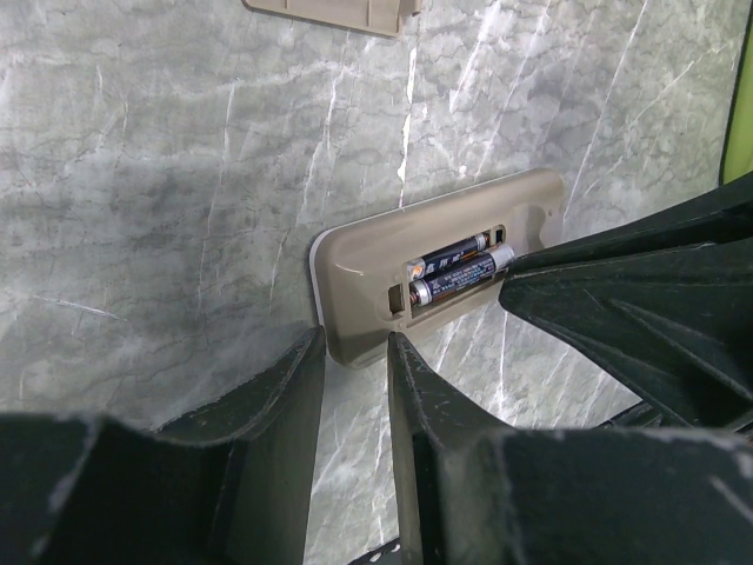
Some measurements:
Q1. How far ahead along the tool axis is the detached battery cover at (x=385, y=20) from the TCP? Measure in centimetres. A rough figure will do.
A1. I'd say 8 centimetres.

